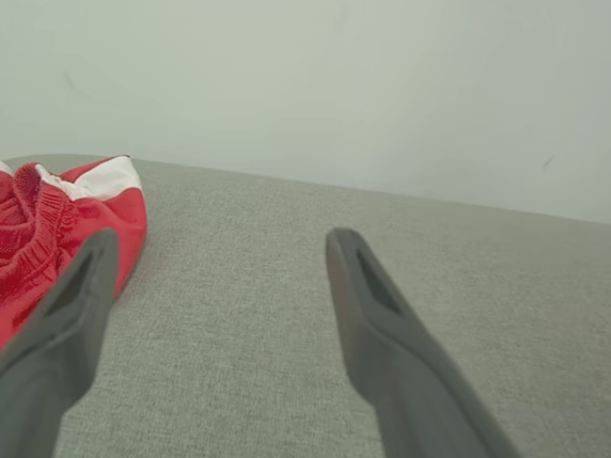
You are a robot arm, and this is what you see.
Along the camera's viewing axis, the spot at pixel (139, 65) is 59.0 cm out.
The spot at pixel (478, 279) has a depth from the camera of 36.0 cm.
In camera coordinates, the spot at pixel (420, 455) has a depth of 7.0 cm.
